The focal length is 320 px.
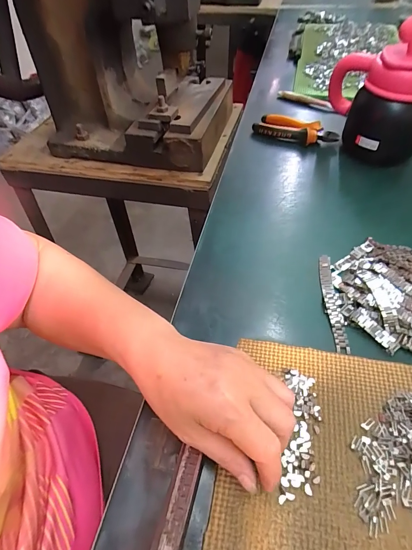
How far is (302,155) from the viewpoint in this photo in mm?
547

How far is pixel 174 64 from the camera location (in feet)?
1.63

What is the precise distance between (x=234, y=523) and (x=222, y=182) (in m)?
0.43

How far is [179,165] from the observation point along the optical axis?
52.9cm

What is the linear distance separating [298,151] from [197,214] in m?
0.21

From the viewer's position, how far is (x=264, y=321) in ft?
1.10

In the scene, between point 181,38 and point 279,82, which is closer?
point 181,38

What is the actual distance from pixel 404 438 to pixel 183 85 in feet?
2.10

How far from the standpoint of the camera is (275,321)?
0.34 meters

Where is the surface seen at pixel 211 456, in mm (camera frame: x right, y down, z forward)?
(4, 130, 226)

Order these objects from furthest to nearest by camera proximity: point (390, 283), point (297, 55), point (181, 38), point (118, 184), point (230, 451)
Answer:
point (297, 55), point (118, 184), point (181, 38), point (390, 283), point (230, 451)

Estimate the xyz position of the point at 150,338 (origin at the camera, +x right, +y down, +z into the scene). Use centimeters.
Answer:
(-4.5, 5.2, 25.7)

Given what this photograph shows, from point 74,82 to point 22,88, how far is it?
3.39 inches

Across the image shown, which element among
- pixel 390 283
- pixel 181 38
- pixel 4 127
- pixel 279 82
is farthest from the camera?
pixel 4 127

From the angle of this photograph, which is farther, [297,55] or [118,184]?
[297,55]

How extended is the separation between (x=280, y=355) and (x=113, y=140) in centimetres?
47.0

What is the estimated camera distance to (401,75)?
1.383ft

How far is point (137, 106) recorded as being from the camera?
0.57m

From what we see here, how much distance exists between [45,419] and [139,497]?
150 mm

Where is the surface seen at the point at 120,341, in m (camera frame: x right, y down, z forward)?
(-0.069, 0.054, 0.256)

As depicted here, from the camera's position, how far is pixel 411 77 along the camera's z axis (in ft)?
1.38

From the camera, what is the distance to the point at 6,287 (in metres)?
0.27

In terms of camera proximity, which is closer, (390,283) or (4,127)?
(390,283)
